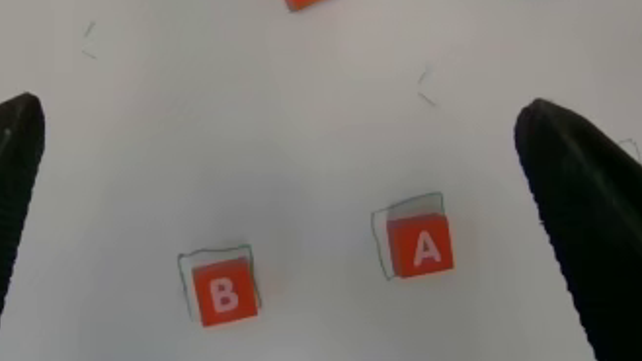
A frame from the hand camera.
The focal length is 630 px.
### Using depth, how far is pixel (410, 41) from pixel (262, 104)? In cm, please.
About 9.0 cm apart.

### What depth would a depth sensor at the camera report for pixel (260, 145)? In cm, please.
The depth is 34.2 cm.

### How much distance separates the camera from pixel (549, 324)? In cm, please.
It's roughly 39.3 cm from the lens.

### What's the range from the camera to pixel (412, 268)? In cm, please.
The camera is 35.5 cm from pixel (412, 268).

